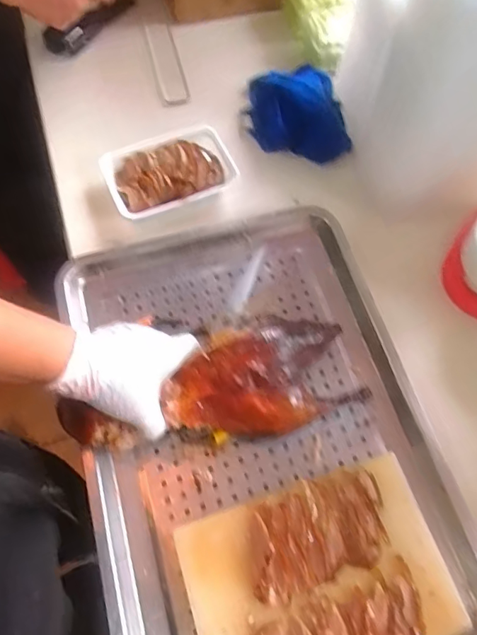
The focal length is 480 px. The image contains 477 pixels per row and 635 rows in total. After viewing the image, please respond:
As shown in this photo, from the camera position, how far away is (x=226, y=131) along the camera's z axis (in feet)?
2.292

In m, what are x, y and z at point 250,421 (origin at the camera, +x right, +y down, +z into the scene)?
(0.011, 0.098, 0.450)

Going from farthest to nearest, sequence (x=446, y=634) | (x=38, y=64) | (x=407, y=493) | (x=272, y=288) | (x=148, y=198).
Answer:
1. (x=38, y=64)
2. (x=148, y=198)
3. (x=272, y=288)
4. (x=407, y=493)
5. (x=446, y=634)

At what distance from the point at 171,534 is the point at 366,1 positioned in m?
0.618

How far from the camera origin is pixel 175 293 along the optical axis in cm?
55.4

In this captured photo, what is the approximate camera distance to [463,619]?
1.338 ft

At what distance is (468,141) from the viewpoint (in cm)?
54.5

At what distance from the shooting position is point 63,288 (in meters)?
0.539

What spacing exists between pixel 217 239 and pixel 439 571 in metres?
0.410

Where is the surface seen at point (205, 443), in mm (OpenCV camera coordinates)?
(-33, 129, 487)

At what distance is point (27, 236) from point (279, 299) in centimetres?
105.6

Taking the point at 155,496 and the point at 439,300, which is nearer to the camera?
the point at 155,496

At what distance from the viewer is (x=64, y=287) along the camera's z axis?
1.748ft

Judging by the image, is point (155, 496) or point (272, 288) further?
point (272, 288)

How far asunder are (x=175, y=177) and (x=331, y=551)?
471mm

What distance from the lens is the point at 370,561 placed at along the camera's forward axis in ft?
1.404

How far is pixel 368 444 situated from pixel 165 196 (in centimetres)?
39.3

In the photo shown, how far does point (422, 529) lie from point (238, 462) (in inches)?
7.21

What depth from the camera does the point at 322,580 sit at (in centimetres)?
41.7

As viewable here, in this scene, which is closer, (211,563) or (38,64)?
(211,563)

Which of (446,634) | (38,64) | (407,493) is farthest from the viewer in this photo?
(38,64)

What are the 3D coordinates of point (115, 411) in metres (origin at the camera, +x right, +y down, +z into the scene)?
(-0.104, 0.079, 0.401)

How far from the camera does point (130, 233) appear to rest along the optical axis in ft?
2.062
